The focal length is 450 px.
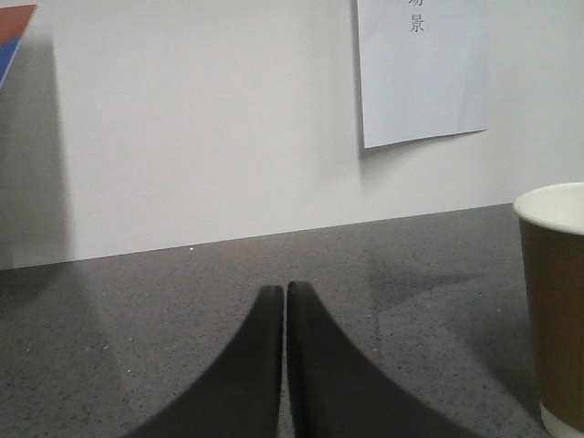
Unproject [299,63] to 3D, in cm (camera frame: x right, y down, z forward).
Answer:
(2.6, -18.2, 61.0)

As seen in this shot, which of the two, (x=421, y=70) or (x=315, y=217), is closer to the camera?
(x=421, y=70)

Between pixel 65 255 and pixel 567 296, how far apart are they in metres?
0.614

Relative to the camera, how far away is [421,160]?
2.139 ft

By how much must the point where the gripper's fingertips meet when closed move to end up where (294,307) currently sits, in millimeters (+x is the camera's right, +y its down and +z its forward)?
(3, -6, -20)

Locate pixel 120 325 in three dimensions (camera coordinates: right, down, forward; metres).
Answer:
(-0.155, 0.124, 0.440)

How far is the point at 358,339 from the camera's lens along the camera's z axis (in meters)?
0.370

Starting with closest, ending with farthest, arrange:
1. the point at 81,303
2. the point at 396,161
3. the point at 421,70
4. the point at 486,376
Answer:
the point at 486,376, the point at 81,303, the point at 421,70, the point at 396,161

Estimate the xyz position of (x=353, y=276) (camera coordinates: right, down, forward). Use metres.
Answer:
(0.079, 0.086, 0.488)

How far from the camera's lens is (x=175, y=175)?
628 mm

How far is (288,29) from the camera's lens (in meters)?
0.599

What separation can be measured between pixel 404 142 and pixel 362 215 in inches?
4.75

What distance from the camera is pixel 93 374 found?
36.5 centimetres

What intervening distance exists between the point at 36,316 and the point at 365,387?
0.502m

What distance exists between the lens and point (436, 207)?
670mm

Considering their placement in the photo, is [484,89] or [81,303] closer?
[81,303]

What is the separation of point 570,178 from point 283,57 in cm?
46.9

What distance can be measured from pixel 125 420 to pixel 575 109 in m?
0.694

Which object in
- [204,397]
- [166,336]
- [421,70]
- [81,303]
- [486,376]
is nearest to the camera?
[204,397]

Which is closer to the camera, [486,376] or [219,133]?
[486,376]

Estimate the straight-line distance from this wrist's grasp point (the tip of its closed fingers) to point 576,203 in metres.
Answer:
0.225

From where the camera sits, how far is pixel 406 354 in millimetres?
345

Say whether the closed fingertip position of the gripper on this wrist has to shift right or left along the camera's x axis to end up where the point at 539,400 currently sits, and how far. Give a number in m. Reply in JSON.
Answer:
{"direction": "right", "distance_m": 0.151}

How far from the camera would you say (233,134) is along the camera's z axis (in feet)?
2.042

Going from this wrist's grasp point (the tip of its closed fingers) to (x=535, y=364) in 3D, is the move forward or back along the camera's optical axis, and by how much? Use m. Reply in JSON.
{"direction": "forward", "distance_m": 0.138}

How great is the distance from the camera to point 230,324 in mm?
418

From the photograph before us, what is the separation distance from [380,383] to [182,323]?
1.262ft
